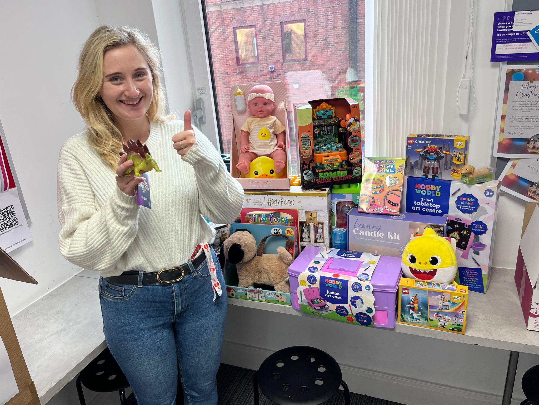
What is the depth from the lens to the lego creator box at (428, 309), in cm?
125.6
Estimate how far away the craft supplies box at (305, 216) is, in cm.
165.0
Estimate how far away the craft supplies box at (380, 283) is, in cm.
132.1
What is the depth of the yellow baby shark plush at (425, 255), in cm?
130.2
